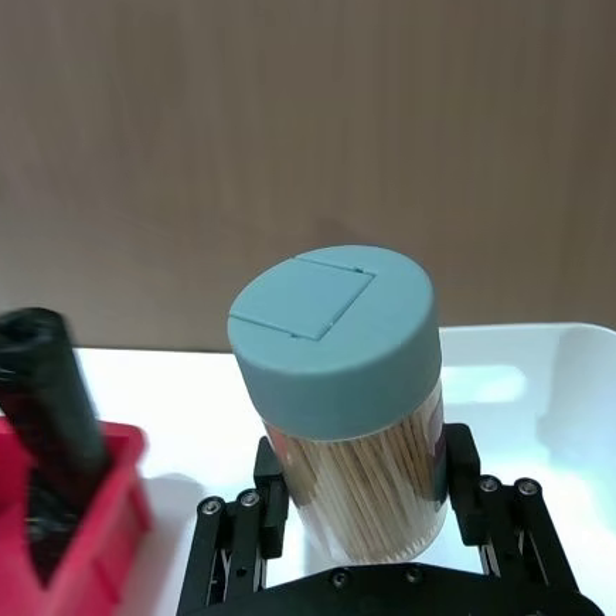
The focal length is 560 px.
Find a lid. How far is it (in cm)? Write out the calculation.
Pixel: (334, 339)
Edges: (238, 365), (437, 320)
Size in the image = sqrt((437 - 238)^2 + (365 - 320)^2) = 204 px
Real size ≈ 4.2 cm
Depth = focal length * real size / size in the image = 560 * 4.2 / 204 = 11.5 cm
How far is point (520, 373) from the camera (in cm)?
36.0
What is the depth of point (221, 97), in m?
0.399
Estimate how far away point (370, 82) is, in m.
0.384
